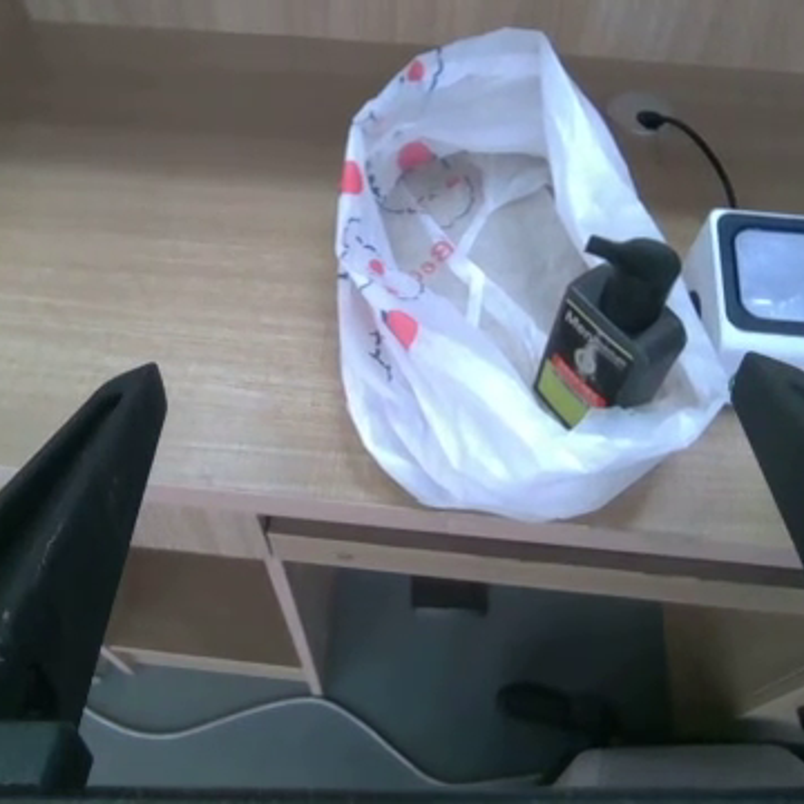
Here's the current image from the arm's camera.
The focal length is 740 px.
Teleop here, how wide is the bottle at x=617, y=333 so I can set the jaws in centimeters?
Answer: 6.5cm
